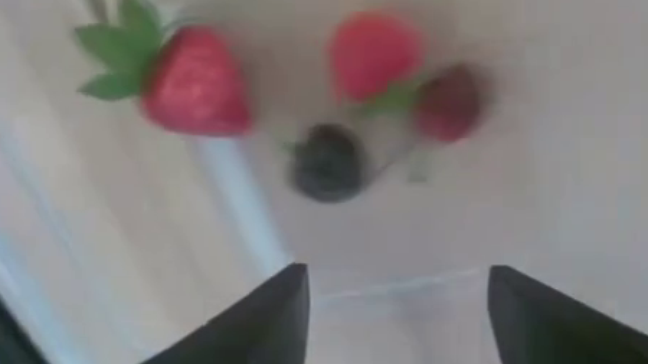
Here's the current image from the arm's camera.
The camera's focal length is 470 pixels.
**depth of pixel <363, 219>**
Roughly 16.6 centimeters

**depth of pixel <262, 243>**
Roughly 17.6 centimeters

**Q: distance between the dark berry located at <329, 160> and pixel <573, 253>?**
Roughly 9.4 centimeters

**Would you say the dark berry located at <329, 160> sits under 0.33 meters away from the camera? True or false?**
True

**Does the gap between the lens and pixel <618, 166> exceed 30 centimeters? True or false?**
False

